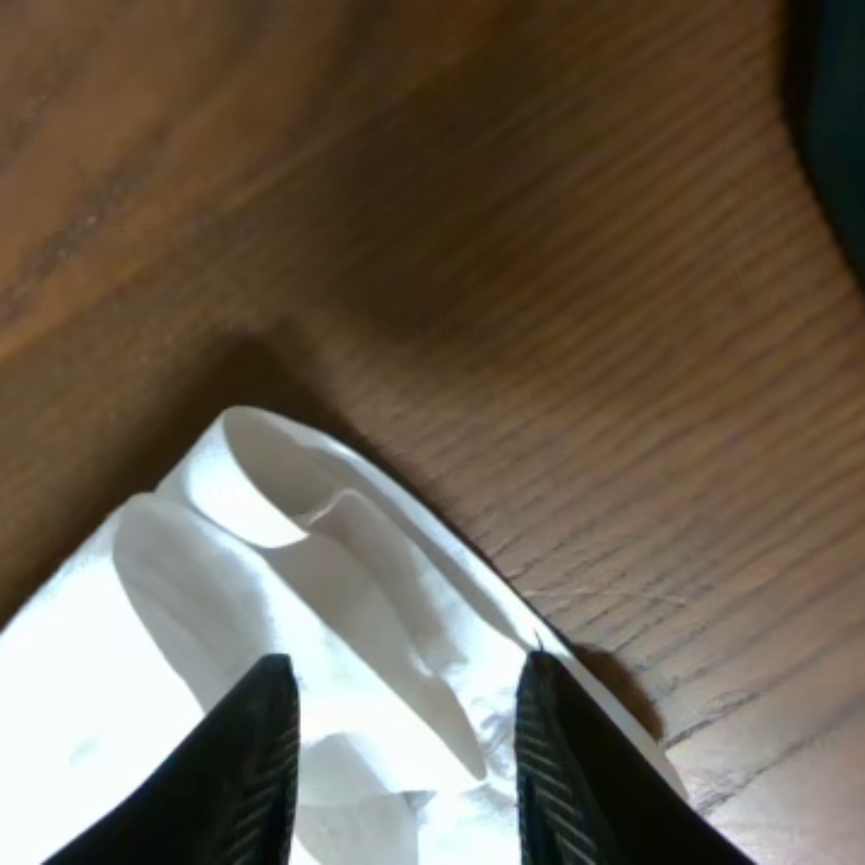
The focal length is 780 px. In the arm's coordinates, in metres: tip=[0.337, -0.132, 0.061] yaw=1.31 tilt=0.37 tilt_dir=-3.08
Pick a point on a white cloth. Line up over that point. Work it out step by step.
White cloth: pixel (419, 669)
Spot straight below the gripper: (450, 566)
Gap right in the image ~ -0.006 m
Gap up in the image ~ -0.020 m
Image right, in the arm's axes = (cos(yaw), sin(yaw)) = (cos(1.31), sin(1.31)) = (0.258, 0.966)
Image up, in the arm's axes = (-sin(yaw), cos(yaw)) = (-0.966, 0.258)
Move = gap right * image right + gap up * image up = -0.006 * (0.258, 0.966) + (-0.020) * (-0.966, 0.258) = (0.018, -0.011) m
Goal = tip + move = (0.337, -0.132) + (0.018, -0.011) = (0.355, -0.143) m
Length of the move = sqrt(0.018**2 + (-0.011)**2) = 0.021 m
Already lined up (within 0.02 m)? 0.021 >= 0.02, so no
